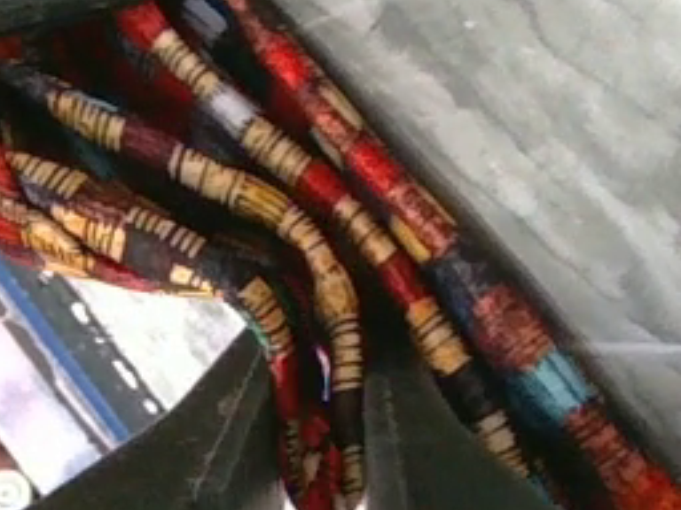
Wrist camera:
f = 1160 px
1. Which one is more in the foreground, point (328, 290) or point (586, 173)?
Point (586, 173).
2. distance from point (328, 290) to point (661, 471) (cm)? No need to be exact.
4 centimetres.
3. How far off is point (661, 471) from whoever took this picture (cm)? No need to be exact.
12 centimetres.
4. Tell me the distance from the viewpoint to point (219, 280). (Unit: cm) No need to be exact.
13 centimetres.
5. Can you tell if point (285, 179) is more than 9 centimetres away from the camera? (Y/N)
Y.
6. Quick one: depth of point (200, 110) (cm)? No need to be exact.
13 centimetres.
